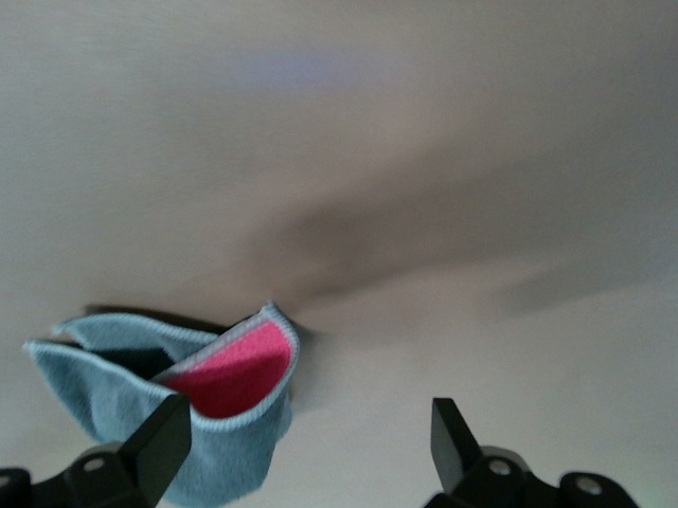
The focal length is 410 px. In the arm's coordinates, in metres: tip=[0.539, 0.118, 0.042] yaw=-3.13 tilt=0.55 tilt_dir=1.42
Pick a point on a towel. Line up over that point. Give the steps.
Towel: pixel (234, 375)
Spot straight below the gripper: (328, 315)
Offset right in the image ≈ -0.048 m
Offset up in the image ≈ -0.030 m
Image right, in the arm's axes = (cos(yaw), sin(yaw)) = (cos(-3.13), sin(-3.13)) = (-1.000, -0.012)
Image up, in the arm's axes = (-sin(yaw), cos(yaw)) = (0.012, -1.000)
Move = offset right × image right + offset up × image up = -0.048 × (-1.000, -0.012) + (-0.030) × (0.012, -1.000) = (0.048, 0.031) m
New position = tip + move = (0.539, 0.118) + (0.048, 0.031) = (0.587, 0.149) m
Length of the move = √(0.048² + 0.031²) = 0.057 m
Lined up already (within 0.02 m)? 0.057 ≥ 0.02, so no
